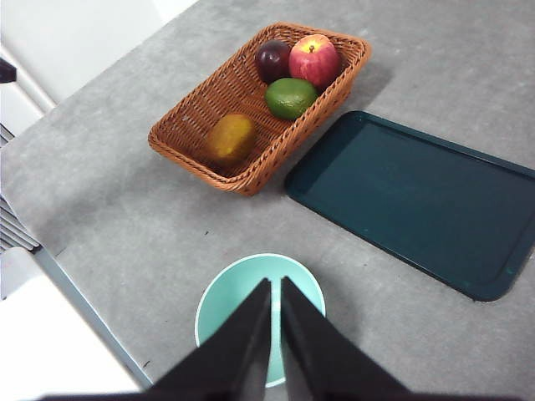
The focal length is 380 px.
The green fruit located at (289, 97) has a depth from the camera of 49.4cm.
Edge to edge, the golden fruit spans 6.1cm.
The camera sees the dark purple fruit located at (272, 59) at a depth of 53.6cm.
The red apple lies at roughly 49.6cm from the camera.
Depth comparison of the plate and the golden fruit: the farther is the golden fruit.
In camera coordinates, the wicker basket has a depth of 42.9cm.
